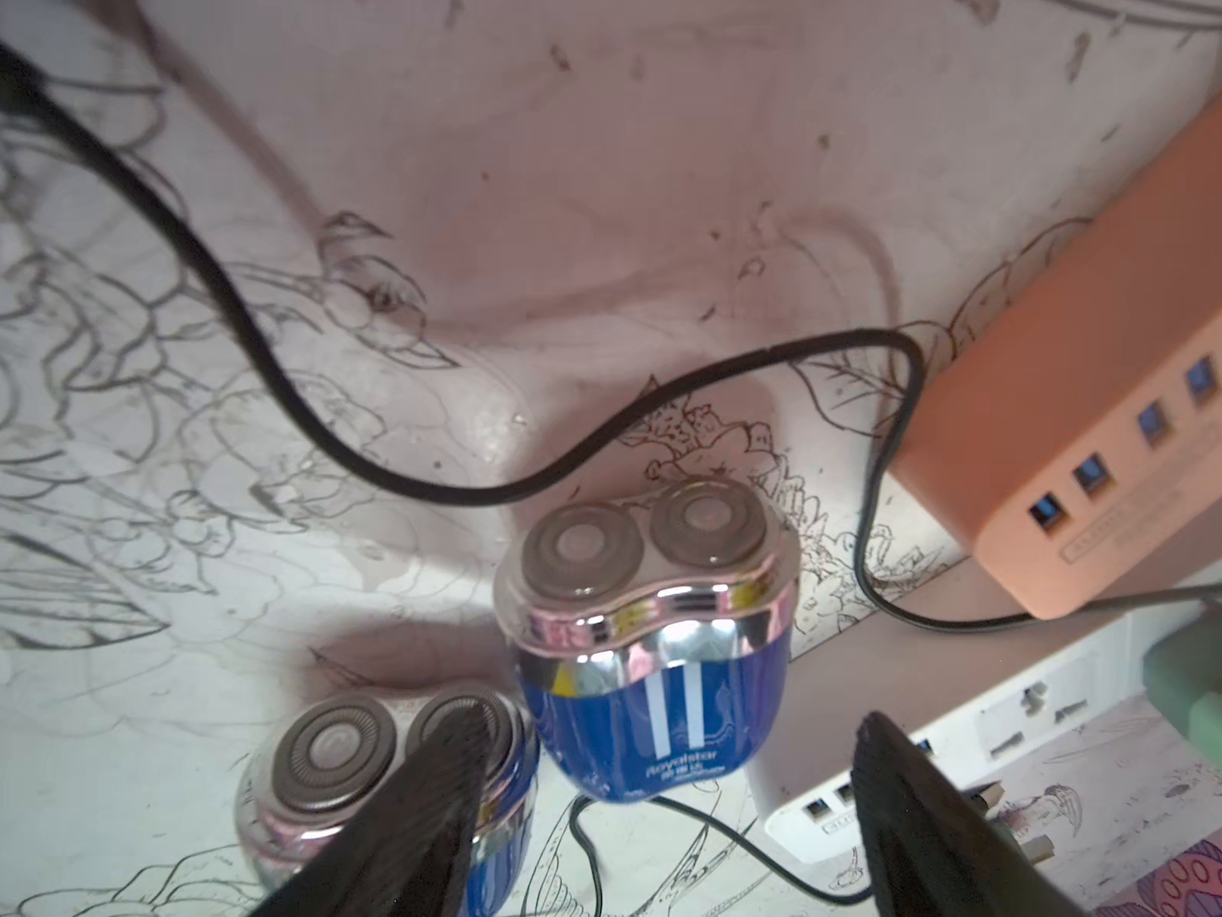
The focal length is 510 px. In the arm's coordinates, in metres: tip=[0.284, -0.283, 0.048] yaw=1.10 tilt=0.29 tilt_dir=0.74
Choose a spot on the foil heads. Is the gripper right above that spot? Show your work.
Foil heads: pixel (583, 556)
Where the gripper would land: (667, 717)
Offset right in the image ≈ -0.011 m
Offset up in the image ≈ 0.031 m
Image right, in the arm's axes = (cos(yaw), sin(yaw)) = (cos(1.10), sin(1.10)) = (0.454, 0.891)
Image up, in the arm's axes = (-sin(yaw), cos(yaw)) = (-0.891, 0.454)
Move = offset right · image right + offset up · image up = -0.011 · (0.454, 0.891) + 0.031 · (-0.891, 0.454) = (-0.033, 0.004) m
Goal = tip + move = (0.284, -0.283) + (-0.033, 0.004) = (0.251, -0.279) m
Length of the move = √((-0.033)² + 0.004²) = 0.033 m
Lined up (within 0.02 m)? 0.033 ≥ 0.02, so no
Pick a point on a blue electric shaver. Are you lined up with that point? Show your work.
Blue electric shaver: pixel (646, 675)
Where the gripper would land: (667, 717)
Offset right in the image ≈ -0.003 m
Offset up in the image ≈ 0.012 m
Image right, in the arm's axes = (cos(yaw), sin(yaw)) = (cos(1.10), sin(1.10)) = (0.454, 0.891)
Image up, in the arm's axes = (-sin(yaw), cos(yaw)) = (-0.891, 0.454)
Move = offset right · image right + offset up · image up = -0.003 · (0.454, 0.891) + 0.012 · (-0.891, 0.454) = (-0.012, 0.003) m
Goal = tip + move = (0.284, -0.283) + (-0.012, 0.003) = (0.272, -0.280) m
Length of the move = √((-0.012)² + 0.003²) = 0.012 m
Lined up (within 0.02 m)? 0.012 < 0.02, so yes
